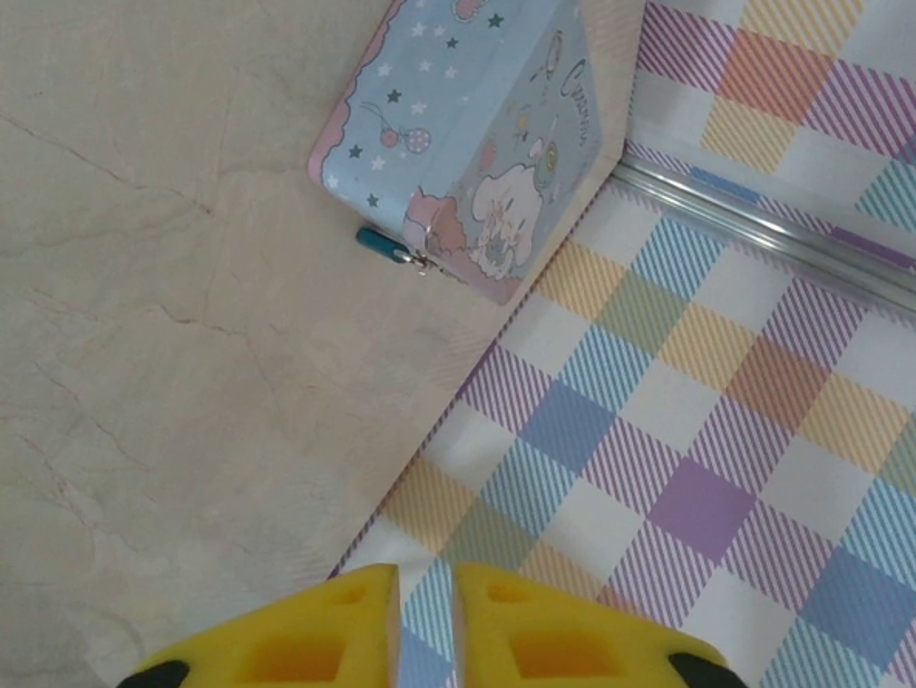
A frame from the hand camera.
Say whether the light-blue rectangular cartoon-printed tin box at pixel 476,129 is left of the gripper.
No.
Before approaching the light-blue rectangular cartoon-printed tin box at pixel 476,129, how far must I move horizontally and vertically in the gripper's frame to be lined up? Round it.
Go 0.02 m to the right and 0.05 m up.
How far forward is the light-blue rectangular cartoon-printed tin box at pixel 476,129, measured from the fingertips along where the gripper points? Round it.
Looks like 0.21 m.
